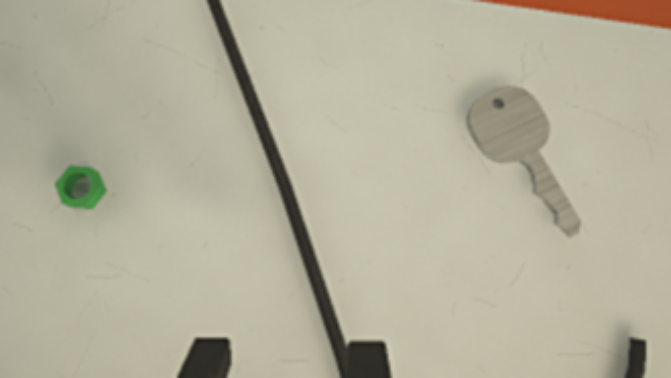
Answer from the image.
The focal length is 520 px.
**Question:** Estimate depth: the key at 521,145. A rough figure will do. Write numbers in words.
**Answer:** One hundred eighty millimetres.

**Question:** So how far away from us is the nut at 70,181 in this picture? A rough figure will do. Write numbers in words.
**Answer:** One hundred sixty-eight millimetres.

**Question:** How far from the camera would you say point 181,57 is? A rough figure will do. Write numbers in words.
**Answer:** One hundred eighty-three millimetres.

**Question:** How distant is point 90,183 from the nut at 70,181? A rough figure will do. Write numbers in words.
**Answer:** Six millimetres.

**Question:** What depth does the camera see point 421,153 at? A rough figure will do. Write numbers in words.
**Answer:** One hundred eighty-one millimetres.

